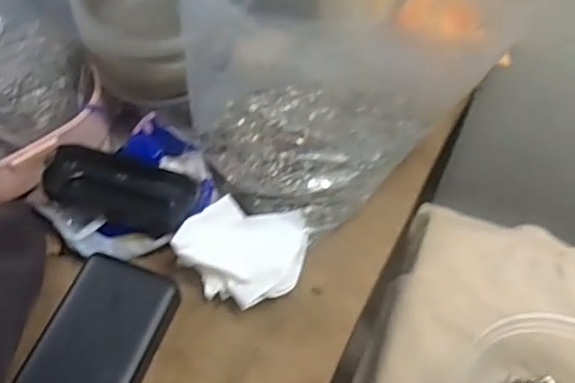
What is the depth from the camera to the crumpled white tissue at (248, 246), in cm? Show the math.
Opposite edges: (169, 244), (309, 244)
Actual size parallel to the image plane ≈ 10.1 cm
Size in the image = 309 - 169 = 140 px
Focal length ≈ 590 px
Distance = focal length · actual size / size in the image = 590 · 10.1 / 140 = 42.6 cm
